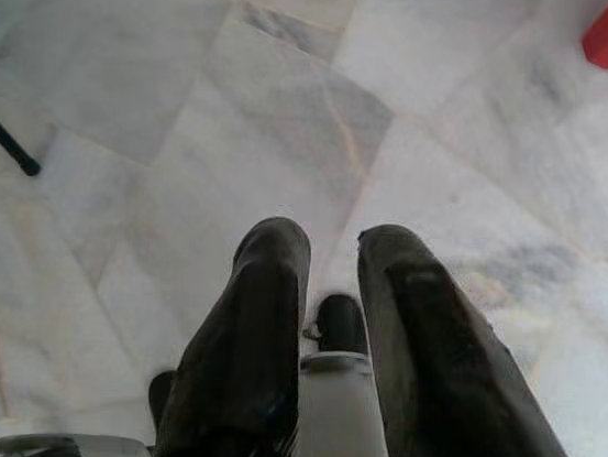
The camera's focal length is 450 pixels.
What distance is the surface at (284,158) from the camera at in centimeters? Just the number.

67.4

How far is the surface at (13,35) to the surface at (284,158) in centimeters? Just the number.

63.1

Please determine how far apart the surface at (445,180) and the surface at (254,9) are. Measure in centimeters. Just the number.

41.2

How far away does the surface at (597,145) sit from the point where this was shot in centimeters? Just the number.

61.6

Camera-to-surface at (142,209) range in centimeters? Just the number.

69.9

